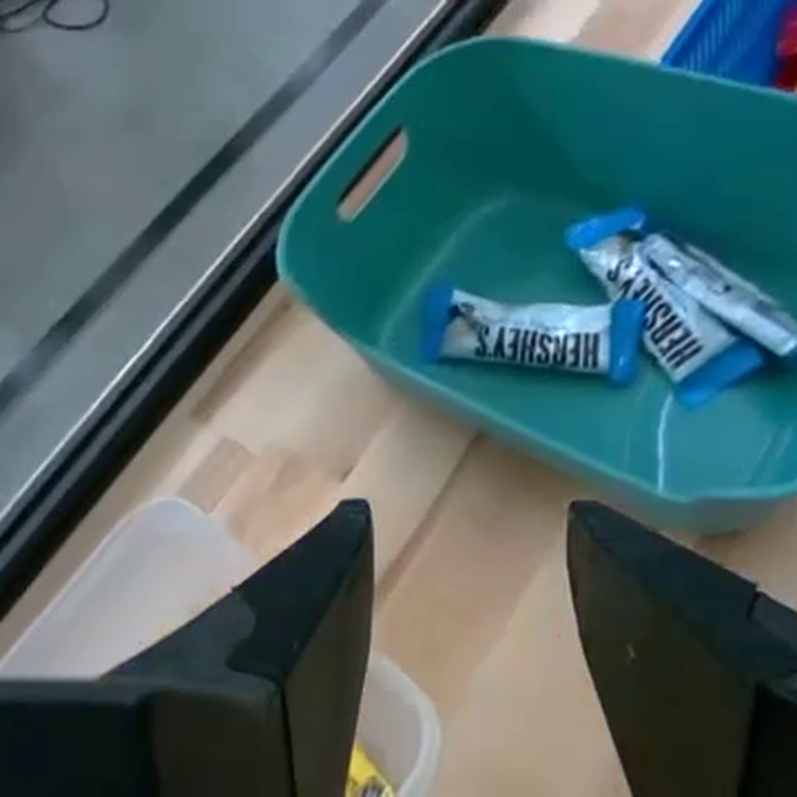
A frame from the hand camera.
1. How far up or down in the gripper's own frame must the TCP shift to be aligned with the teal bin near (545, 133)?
Up 6.0 cm.
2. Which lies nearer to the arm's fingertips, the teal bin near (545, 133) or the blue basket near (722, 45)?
The teal bin.
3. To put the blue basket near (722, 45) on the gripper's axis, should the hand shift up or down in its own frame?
Up.
